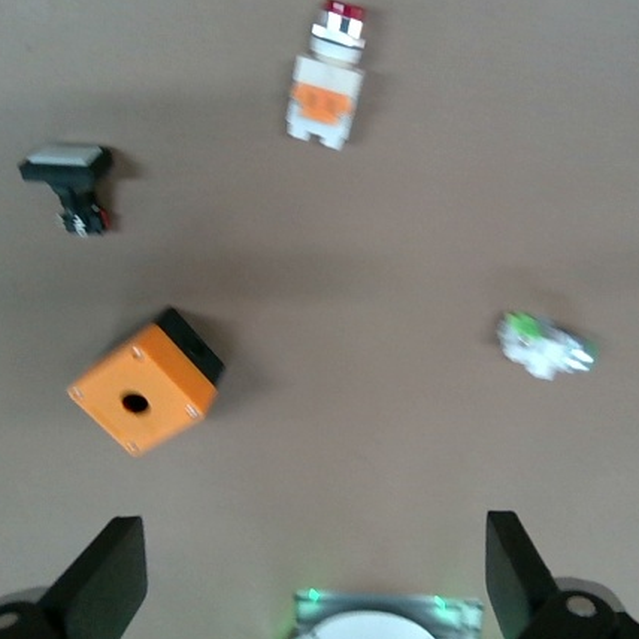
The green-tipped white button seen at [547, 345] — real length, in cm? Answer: 7.1 cm
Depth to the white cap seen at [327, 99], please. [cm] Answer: 34.8 cm
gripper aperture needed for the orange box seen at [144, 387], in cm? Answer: 9.9 cm
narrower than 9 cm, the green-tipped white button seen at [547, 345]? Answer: yep
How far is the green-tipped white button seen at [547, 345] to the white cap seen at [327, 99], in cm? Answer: 22.4 cm
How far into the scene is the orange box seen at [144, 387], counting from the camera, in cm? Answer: 41.8 cm
